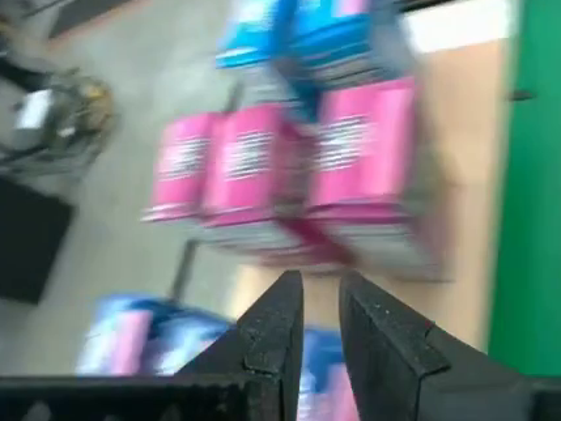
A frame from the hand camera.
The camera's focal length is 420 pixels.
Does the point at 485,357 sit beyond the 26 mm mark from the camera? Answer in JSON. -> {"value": true}
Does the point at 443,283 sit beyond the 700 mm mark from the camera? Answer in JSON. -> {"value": false}
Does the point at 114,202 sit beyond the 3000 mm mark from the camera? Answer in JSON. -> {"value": false}
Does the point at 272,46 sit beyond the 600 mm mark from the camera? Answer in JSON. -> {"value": false}
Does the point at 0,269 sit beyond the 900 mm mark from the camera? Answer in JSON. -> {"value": true}
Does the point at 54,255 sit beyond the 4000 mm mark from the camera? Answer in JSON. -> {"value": false}
